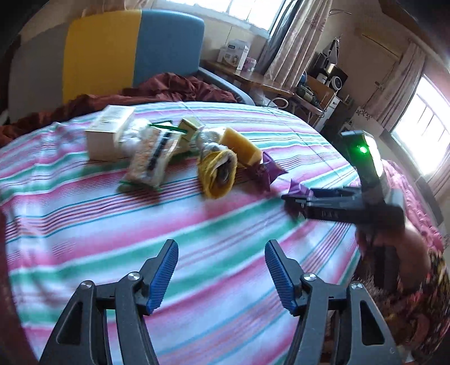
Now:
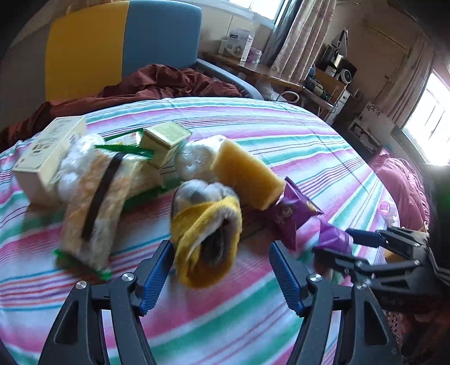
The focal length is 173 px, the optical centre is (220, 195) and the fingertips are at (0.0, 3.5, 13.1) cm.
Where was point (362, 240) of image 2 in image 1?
[322, 195]
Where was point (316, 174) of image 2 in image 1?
[290, 157]
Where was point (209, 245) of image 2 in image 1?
[221, 170]
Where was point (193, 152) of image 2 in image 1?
[207, 135]
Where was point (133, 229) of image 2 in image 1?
[173, 173]
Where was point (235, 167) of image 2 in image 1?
[233, 142]
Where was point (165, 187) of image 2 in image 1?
[192, 153]
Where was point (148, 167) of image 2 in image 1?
[183, 140]
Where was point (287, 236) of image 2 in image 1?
[263, 182]
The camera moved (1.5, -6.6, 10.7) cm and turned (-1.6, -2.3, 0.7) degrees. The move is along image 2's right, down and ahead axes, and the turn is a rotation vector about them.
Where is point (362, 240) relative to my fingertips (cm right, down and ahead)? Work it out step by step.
Same point in image 1: (322, 195)
Lens distortion: too large to triangulate
Depth by eye ≈ 15.0 cm
Right of the camera ≈ 17.0 cm
Down from the camera ≈ 5.4 cm
From the fingertips = (right, down, depth) - fingertips = (17.0, 5.4, 15.0) - (0.0, 3.5, 13.1) = (17.0, 1.9, 1.9) cm
If I closed now, would that point be between the fingertips? no
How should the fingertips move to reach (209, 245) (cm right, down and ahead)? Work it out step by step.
Same point in image 1: (221, 170)
Lens distortion: small
Without the rotation = (221, 170) rotated by (1.6, 2.3, -0.7) degrees = (228, 165)
Shift in y = 165 - 245 = -80 px
Pixels from centre = 165 - 195 = -30 px
Depth = (focal length · move down - pixels from centre · move ahead) / shift = (173 · (-6.6) - (-30) · 10.7) / (-80) = (-1141.8 - (-321)) / (-80) = -820.8 / (-80) = 10.3 cm
Right of the camera = (x - centre x) · depth / focal length = (209 - 220) · 10.3 / 173 = -0.7 cm
Down from the camera = (y - centre y) · depth / focal length = (245 - 195) · 10.3 / 173 = 3.0 cm
From the fingertips = (right, down, depth) - fingertips = (-0.7, 3.0, 10.3) - (0.0, 3.5, 13.1) = (-0.7, -0.5, -2.8) cm
If I closed now, would that point be between the fingertips? maybe
